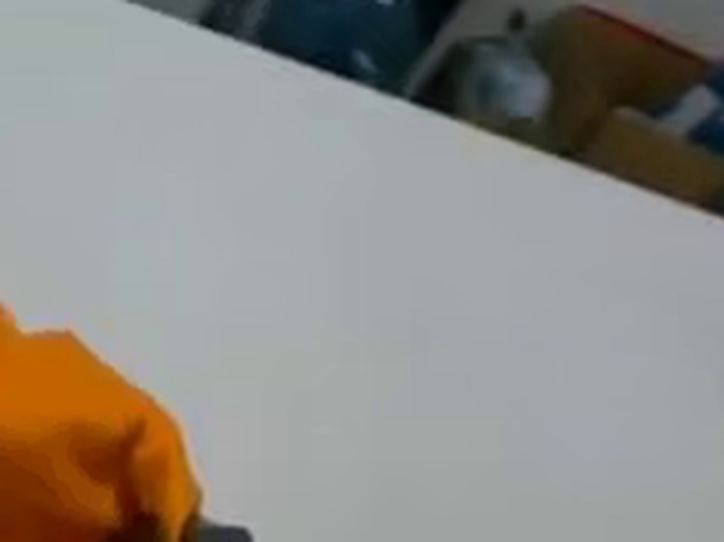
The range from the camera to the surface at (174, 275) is 44.0cm.
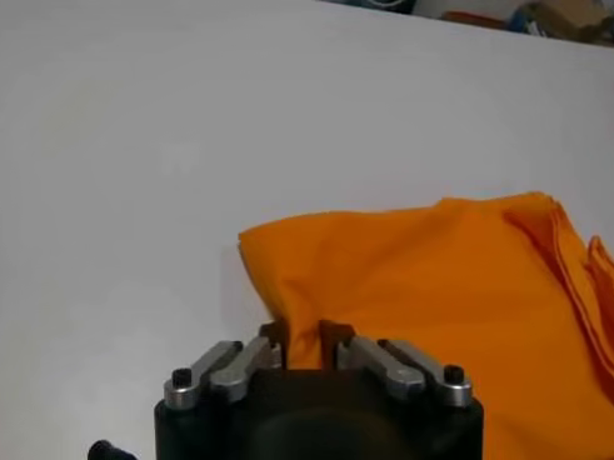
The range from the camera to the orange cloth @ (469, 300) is 27.1cm.
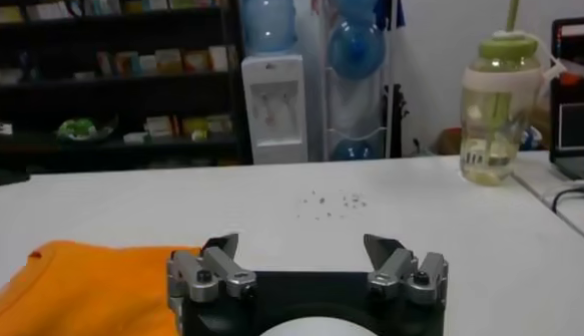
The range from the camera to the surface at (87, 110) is 207.6cm.
